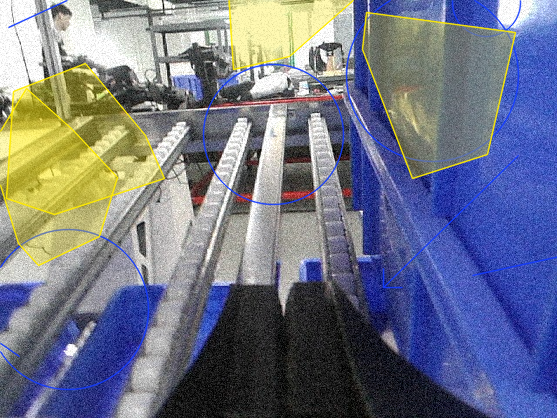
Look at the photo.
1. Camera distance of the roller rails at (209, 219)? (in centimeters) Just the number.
59
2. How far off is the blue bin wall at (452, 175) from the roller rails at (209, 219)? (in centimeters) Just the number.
43
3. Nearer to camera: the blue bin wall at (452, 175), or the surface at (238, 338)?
surface at (238, 338)
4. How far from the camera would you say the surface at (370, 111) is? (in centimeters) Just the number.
39
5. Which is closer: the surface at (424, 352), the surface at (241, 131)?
surface at (424, 352)
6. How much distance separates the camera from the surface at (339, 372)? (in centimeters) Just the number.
8
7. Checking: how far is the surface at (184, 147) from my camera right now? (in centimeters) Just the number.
100
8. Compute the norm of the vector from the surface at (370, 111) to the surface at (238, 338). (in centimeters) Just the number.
33
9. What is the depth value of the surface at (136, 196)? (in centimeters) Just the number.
68
